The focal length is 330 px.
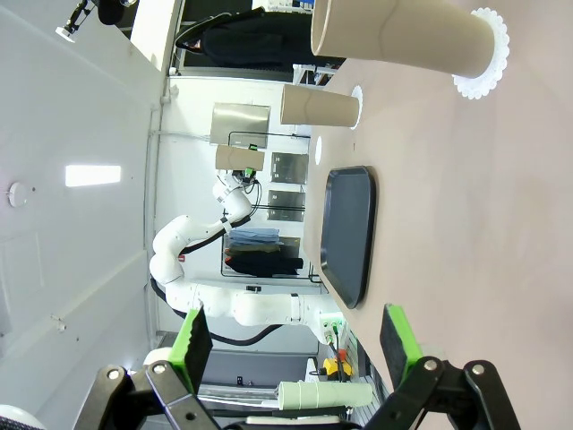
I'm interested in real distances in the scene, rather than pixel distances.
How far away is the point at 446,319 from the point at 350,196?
387 millimetres

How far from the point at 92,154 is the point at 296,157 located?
2.628 m

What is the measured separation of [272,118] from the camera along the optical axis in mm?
4256

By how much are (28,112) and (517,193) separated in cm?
234.8

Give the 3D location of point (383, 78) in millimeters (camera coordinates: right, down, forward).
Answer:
(154, -244, 494)

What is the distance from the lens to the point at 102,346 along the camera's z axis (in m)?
2.756

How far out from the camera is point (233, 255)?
13.955 ft

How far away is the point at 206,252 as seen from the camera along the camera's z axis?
4.354 meters

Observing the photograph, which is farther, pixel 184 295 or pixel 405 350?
pixel 184 295

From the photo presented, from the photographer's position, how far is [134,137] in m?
3.357

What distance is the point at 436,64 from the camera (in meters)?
0.244

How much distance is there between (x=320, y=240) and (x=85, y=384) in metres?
2.829

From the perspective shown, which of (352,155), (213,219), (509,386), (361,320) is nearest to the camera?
(509,386)

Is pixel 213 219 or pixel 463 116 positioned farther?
pixel 213 219

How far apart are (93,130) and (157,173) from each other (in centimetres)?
175.2

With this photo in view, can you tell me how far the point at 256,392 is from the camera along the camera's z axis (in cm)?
470.4

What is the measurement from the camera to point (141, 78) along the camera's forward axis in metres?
3.254

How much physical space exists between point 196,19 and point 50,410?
4.905 metres

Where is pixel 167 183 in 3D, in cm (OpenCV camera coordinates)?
(-168.7, -55.5, 419.7)

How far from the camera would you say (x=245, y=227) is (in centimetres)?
430.1

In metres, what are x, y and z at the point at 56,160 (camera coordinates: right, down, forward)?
(-1.734, -0.466, 1.933)

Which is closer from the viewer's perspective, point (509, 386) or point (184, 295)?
point (509, 386)

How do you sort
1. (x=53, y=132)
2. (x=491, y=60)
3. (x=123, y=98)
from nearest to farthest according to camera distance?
(x=491, y=60), (x=53, y=132), (x=123, y=98)
